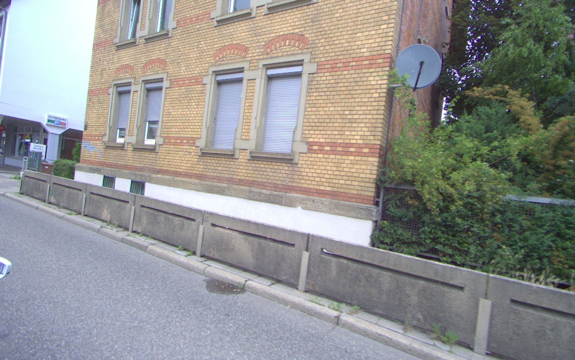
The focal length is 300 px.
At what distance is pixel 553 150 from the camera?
4584 mm

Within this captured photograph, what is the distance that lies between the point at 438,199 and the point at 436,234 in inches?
22.1

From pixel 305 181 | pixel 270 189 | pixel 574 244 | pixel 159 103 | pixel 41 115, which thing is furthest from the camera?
pixel 41 115

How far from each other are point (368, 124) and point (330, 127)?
30.8 inches

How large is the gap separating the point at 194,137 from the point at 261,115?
221 cm

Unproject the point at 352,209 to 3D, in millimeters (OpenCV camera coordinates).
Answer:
(1185, 388, 5539)

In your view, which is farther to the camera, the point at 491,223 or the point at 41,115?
the point at 41,115

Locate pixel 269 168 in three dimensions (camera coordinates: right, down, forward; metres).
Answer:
(-0.44, -0.43, 6.67)

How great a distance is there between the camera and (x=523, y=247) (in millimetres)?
4345

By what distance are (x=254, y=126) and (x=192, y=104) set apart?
7.57ft

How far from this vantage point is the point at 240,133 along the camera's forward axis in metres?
7.13

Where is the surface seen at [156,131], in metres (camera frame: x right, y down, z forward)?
(-4.51, -1.86, 10.09)

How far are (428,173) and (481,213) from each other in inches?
38.4

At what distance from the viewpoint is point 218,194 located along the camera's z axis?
7359 millimetres

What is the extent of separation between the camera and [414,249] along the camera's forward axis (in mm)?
5084

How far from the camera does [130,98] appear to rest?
31.7 ft

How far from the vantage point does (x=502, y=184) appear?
15.0 feet

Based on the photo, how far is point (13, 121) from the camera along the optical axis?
19968 mm

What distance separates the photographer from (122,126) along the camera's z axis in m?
10.2

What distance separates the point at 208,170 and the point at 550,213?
269 inches

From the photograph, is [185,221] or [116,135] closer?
[185,221]

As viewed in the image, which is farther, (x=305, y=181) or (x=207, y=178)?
(x=207, y=178)

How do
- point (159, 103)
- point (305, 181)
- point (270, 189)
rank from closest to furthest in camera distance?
1. point (305, 181)
2. point (270, 189)
3. point (159, 103)
